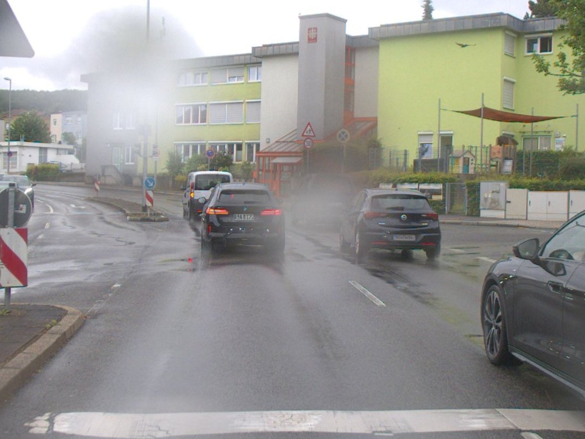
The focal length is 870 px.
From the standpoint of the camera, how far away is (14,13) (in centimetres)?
837

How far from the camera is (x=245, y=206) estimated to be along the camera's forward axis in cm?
1860

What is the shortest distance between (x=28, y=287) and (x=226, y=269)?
6505mm

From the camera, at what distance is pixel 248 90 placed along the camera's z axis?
71.9m

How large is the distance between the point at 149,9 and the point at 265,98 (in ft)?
98.5

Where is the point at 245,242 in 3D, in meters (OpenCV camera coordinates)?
(-1.02, 0.46, 18.67)

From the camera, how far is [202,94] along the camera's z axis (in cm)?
7479

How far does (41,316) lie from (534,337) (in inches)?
203

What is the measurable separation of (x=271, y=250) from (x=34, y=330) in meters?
9.95

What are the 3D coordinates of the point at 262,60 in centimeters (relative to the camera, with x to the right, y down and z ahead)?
(-234, -1180, 6749)

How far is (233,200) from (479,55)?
1547 inches

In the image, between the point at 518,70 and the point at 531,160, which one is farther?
the point at 518,70

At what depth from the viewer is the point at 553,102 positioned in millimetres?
54481

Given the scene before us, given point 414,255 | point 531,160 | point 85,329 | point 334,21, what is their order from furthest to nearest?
point 334,21, point 531,160, point 414,255, point 85,329

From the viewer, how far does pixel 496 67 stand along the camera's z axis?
53.8 m

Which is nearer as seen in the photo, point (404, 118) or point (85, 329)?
point (85, 329)

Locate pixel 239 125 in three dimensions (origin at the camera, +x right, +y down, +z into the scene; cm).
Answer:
(-442, -745, 7239)

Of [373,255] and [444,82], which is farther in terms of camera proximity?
[444,82]

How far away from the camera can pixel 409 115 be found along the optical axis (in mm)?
57285

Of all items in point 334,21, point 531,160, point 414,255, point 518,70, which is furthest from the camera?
point 334,21

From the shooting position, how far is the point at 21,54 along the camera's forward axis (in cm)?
843

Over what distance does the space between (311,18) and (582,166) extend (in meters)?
23.2

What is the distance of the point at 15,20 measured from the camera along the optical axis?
8.36 meters
